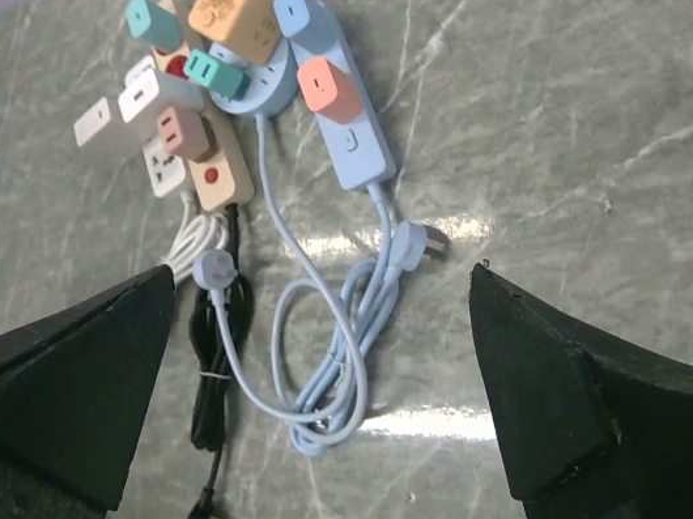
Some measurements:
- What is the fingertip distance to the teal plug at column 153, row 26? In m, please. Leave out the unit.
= 0.442
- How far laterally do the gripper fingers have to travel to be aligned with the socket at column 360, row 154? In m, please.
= right 0.022
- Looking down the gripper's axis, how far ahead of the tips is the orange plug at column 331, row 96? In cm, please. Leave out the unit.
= 23.5
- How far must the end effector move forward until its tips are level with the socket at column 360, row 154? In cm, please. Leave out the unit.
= 22.4
